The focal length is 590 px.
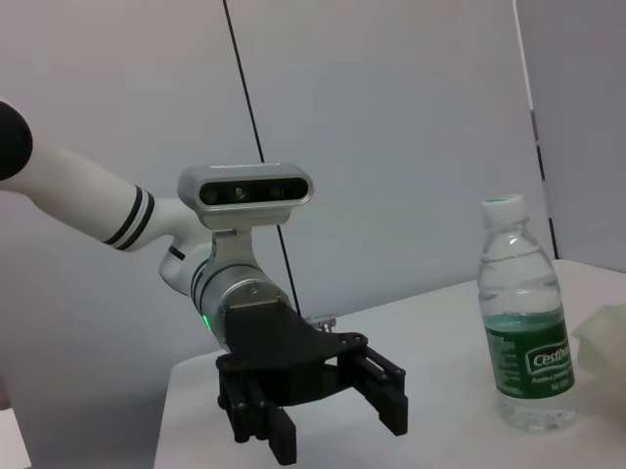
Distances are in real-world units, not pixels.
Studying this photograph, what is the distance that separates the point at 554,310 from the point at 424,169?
0.48 metres

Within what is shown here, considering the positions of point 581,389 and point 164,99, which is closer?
point 581,389

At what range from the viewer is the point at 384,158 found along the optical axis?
88.9cm

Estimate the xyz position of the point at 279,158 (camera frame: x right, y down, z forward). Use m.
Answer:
(-0.059, -0.113, 0.869)

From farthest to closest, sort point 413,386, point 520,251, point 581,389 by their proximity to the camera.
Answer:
point 413,386 > point 581,389 > point 520,251

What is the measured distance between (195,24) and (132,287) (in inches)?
15.01

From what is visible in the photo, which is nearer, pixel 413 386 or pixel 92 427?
pixel 413 386

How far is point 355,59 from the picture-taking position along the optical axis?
864 millimetres

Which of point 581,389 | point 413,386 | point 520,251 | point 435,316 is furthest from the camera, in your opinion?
point 435,316

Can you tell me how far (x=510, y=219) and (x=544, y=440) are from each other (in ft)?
0.56

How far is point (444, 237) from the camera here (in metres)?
0.92

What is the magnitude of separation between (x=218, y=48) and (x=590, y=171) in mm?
537

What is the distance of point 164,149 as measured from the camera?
33.17 inches

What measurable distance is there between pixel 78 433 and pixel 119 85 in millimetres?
502

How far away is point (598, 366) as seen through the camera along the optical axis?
45.6 cm

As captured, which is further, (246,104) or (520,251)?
(246,104)

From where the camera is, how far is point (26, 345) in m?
0.84

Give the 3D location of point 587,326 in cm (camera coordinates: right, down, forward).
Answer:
(22.3, 7.6, 49.8)

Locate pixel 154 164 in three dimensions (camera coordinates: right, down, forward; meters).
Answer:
(-0.234, -0.101, 0.842)

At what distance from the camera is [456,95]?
0.89 m

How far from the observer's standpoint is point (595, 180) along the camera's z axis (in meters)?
0.80

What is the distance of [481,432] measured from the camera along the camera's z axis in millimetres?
482

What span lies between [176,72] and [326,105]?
21.5cm
